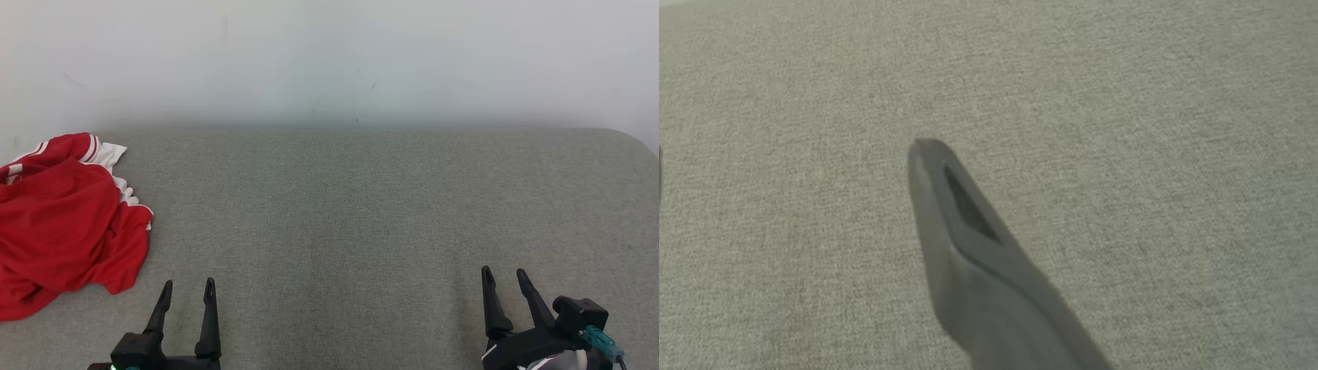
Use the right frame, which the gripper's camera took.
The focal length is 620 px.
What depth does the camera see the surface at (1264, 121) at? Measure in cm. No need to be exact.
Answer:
24 cm
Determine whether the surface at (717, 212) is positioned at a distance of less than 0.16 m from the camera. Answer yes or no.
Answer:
no
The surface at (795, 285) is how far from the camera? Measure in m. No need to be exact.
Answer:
0.19 m
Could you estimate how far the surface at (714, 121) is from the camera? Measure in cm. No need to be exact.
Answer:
26 cm
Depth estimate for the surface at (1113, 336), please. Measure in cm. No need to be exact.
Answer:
18 cm
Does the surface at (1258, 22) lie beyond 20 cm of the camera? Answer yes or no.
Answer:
yes
